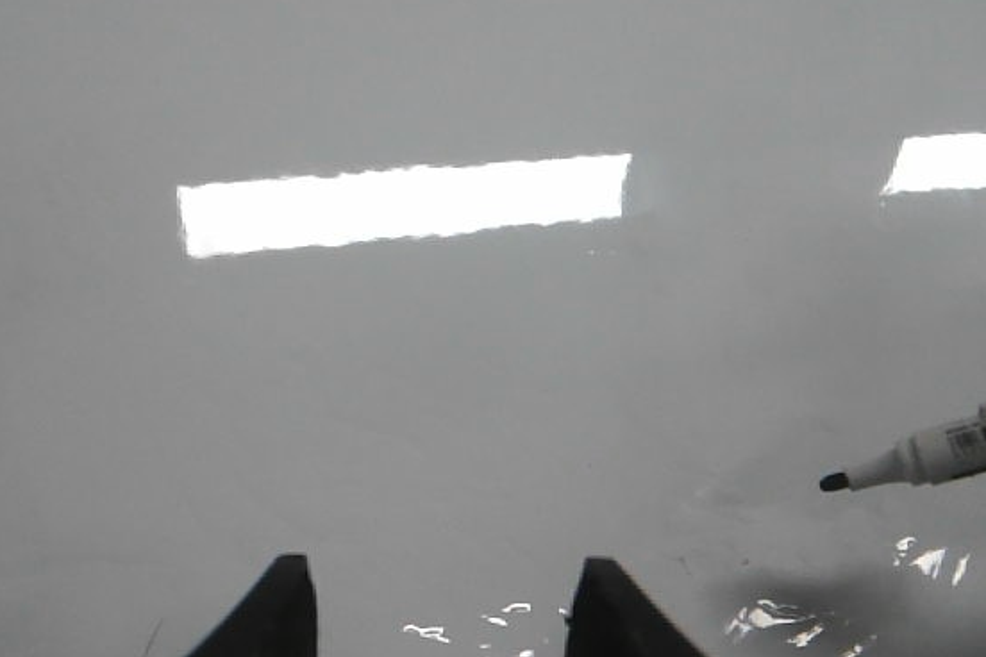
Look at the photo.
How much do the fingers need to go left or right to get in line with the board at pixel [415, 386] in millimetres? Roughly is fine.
7 mm to the left
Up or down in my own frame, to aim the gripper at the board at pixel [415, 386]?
down
